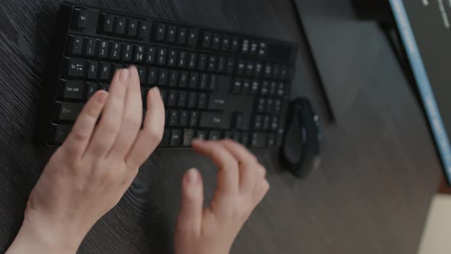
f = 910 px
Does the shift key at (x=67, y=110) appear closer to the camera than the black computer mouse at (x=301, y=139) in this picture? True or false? True
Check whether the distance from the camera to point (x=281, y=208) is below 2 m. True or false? True
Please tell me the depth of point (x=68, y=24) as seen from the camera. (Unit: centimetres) 108.5 cm
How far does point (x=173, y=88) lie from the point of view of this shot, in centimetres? 119.3 cm
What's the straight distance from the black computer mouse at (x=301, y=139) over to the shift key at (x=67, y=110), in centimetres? 42.1 cm
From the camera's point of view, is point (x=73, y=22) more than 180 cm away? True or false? False
